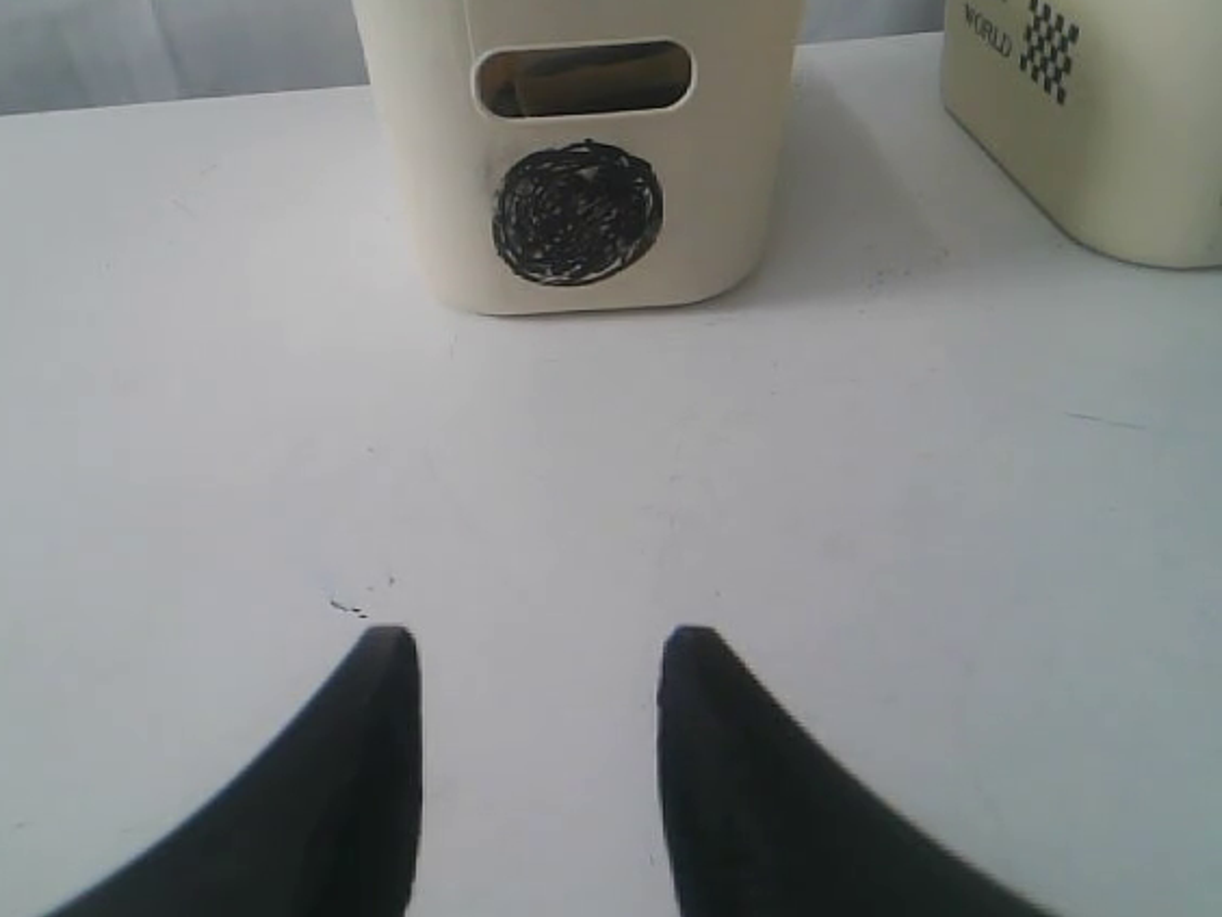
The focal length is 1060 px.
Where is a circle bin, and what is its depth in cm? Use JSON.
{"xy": [573, 161], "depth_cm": 36.3}
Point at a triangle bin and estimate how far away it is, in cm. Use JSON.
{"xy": [1093, 96], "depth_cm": 38.3}
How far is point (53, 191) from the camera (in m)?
0.576
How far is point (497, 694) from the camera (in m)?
0.274
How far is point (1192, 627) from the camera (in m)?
0.278
